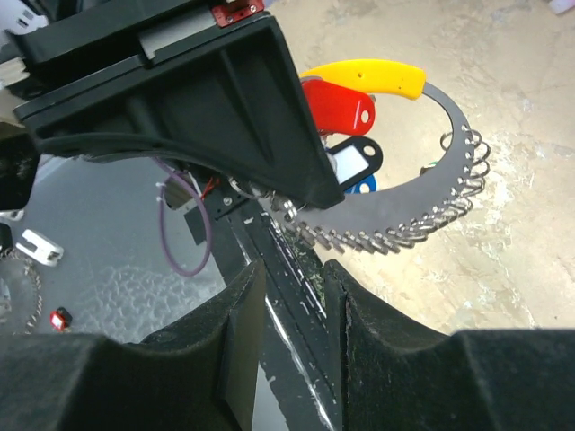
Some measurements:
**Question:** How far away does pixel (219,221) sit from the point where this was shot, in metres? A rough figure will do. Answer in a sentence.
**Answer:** The z-distance from the camera to pixel (219,221) is 0.57 metres.

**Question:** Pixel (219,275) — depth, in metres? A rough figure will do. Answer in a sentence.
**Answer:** Pixel (219,275) lies at roughly 0.54 metres from the camera.

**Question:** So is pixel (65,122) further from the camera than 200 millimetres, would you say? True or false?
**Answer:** False

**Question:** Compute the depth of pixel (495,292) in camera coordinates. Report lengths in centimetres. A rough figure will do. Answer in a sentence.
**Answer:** The depth of pixel (495,292) is 41 centimetres.

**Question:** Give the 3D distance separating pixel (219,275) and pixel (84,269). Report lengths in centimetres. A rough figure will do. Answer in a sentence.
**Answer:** Between pixel (219,275) and pixel (84,269), the distance is 29 centimetres.

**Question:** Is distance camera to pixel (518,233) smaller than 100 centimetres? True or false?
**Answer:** True

